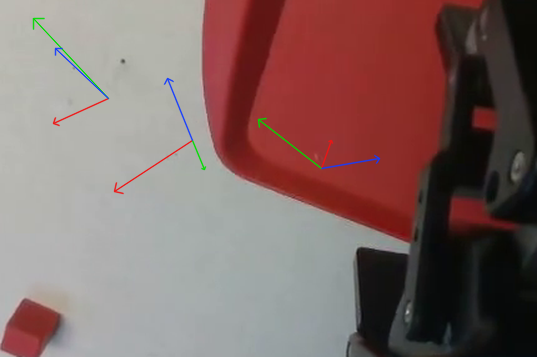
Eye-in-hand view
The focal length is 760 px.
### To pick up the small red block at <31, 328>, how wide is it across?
0.031 metres

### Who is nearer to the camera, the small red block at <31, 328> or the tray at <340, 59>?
The tray

